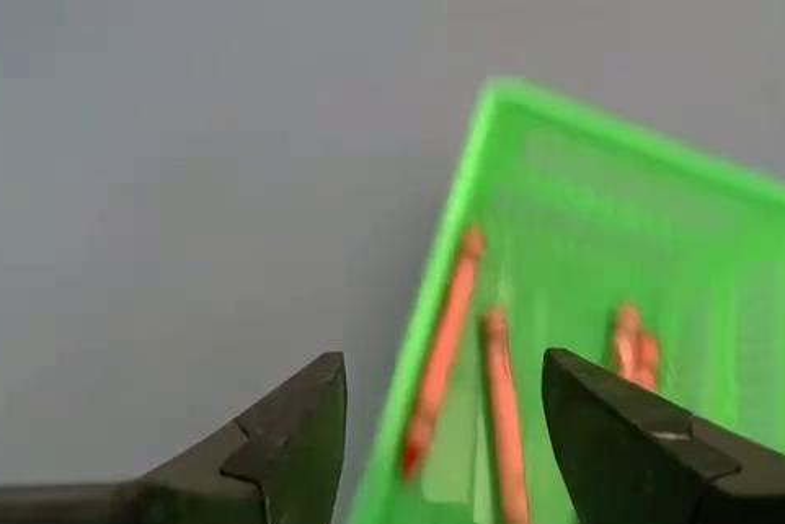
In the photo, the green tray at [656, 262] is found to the right of the gripper.
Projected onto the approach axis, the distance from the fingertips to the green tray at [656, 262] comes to 3.6 inches.
